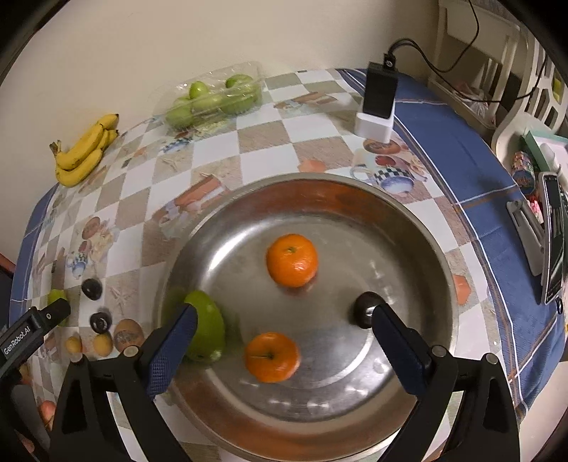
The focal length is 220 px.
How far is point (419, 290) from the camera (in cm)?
15.2
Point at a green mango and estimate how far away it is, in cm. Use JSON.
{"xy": [208, 344], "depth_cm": 13.8}
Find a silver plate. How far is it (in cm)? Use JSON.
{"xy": [344, 401], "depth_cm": 13.1}
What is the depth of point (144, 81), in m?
0.296
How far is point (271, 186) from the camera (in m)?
0.187
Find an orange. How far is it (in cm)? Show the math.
Location: (293, 255)
Edge pixels: (292, 234), (292, 287)
Apparent size = 287 − 234 = 53 px
Physical size ≈ 3.9 cm
Distance = focal length × physical size ÷ apparent size = 220 × 3.9 ÷ 53 = 16.2 cm
